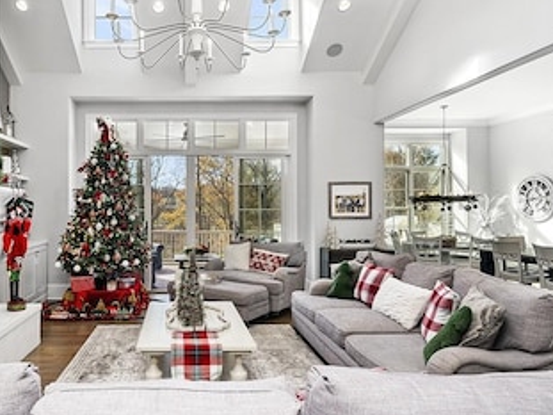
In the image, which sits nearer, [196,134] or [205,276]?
[205,276]

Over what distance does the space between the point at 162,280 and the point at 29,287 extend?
6.14ft

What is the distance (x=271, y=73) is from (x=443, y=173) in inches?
171

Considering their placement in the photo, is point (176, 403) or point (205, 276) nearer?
point (176, 403)

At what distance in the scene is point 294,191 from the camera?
311 inches

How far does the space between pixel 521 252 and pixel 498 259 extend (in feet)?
1.34

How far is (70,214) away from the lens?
6720 millimetres

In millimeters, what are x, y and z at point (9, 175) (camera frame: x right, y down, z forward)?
(-2498, -301, 4393)

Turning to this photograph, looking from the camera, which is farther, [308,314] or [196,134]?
[196,134]

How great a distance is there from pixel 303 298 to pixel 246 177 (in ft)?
10.9

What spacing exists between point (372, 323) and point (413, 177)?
6.51 meters

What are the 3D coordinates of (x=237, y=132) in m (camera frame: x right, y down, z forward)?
(-0.64, -1.14, 7.76)

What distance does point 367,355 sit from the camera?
3241 millimetres

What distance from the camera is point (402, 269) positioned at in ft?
15.3

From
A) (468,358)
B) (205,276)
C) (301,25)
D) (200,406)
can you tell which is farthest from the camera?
(301,25)

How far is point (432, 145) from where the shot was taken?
33.3ft

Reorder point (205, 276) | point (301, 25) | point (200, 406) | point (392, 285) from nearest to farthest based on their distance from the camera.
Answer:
point (200, 406) < point (392, 285) < point (205, 276) < point (301, 25)

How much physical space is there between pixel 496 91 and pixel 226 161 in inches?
145

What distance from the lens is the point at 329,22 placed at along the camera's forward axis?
6.59 meters

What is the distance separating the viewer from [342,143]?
7.55m

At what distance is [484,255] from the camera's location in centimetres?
700

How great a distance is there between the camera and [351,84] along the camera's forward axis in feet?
24.8

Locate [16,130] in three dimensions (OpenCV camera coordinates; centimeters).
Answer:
(-364, -108, 659)
